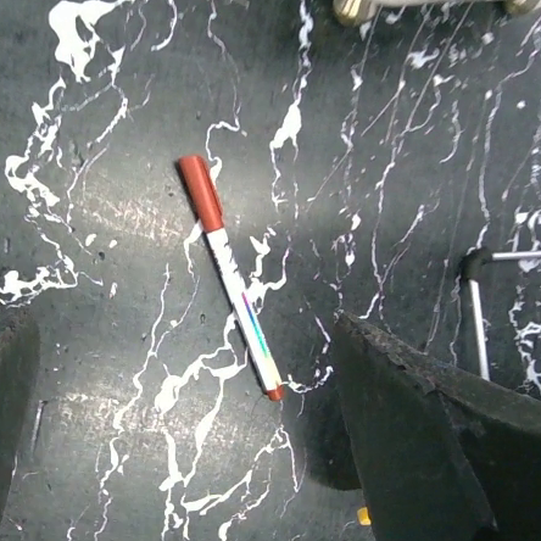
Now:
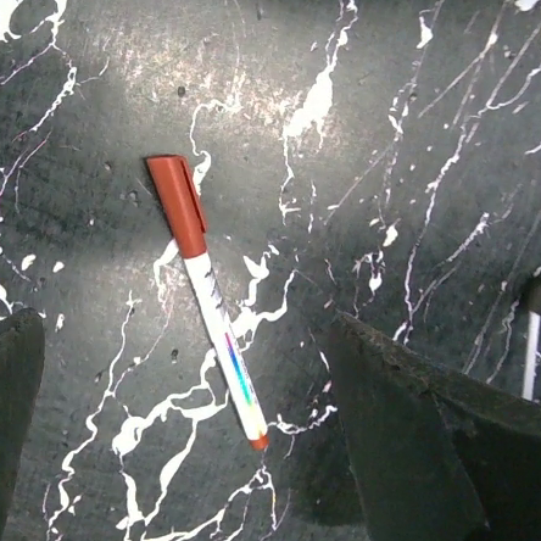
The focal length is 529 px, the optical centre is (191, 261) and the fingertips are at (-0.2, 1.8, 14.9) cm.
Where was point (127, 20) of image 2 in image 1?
[161, 69]
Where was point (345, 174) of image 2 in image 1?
[316, 176]
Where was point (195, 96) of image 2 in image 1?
[208, 119]
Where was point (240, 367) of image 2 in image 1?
[256, 322]
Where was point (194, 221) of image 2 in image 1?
[213, 203]
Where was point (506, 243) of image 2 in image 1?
[440, 228]
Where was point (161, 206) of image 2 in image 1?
[188, 195]
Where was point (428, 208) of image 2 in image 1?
[379, 201]
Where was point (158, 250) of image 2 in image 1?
[186, 231]
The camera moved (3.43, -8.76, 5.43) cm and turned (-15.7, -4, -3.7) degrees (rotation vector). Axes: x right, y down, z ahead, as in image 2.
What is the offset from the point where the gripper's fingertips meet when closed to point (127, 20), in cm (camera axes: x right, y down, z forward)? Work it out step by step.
In image 1: (161, 69)
Lens distortion: small
Corrected for the turn = (161, 69) rotated by (15.7, 4, 3.7) degrees = (216, -119)
Shift in y = -119 − 20 = -139 px
Pixels from centre = -119 − 261 = -380 px
Depth = (focal length × move down − pixels from centre × move ahead) ÷ shift = (529 × (-8.76) − (-380) × 5.43) ÷ (-139) = (-4634.04 − (-2063.4)) ÷ (-139) = -2570.64 ÷ (-139) = 18.5 cm
Right of the camera = (x − centre x) × depth ÷ focal length = (127 − 191) × 18.5 ÷ 529 = -2.2 cm
Down from the camera = (y − centre y) × depth ÷ focal length = (20 − 261) × 18.5 ÷ 529 = -8.4 cm
From the fingertips = (right, down, depth) − fingertips = (-2.2, -8.4, 18.5) − (-0.2, 1.8, 14.9) = (-2.0, -10.2, 3.6) cm
If I closed now, would that point be between the fingertips? no
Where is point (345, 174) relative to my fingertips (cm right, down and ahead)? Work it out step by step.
In image 1: (316, 176)
Lens distortion: small
Corrected for the turn = (316, 176) rotated by (15.7, 4, 3.7) degrees = (380, 24)
Shift in y = 24 − 174 = -150 px
Pixels from centre = 24 − 261 = -237 px
Depth = (focal length × move down − pixels from centre × move ahead) ÷ shift = (529 × (-8.76) − (-237) × 5.43) ÷ (-150) = (-4634.04 − (-1286.91)) ÷ (-150) = -3347.13 ÷ (-150) = 22.3 cm
Right of the camera = (x − centre x) × depth ÷ focal length = (345 − 191) × 22.3 ÷ 529 = 6.5 cm
Down from the camera = (y − centre y) × depth ÷ focal length = (174 − 261) × 22.3 ÷ 529 = -3.7 cm
From the fingertips = (right, down, depth) − fingertips = (6.5, -3.7, 22.3) − (-0.2, 1.8, 14.9) = (6.7, -5.5, 7.4) cm
If I closed now, would that point be between the fingertips? no
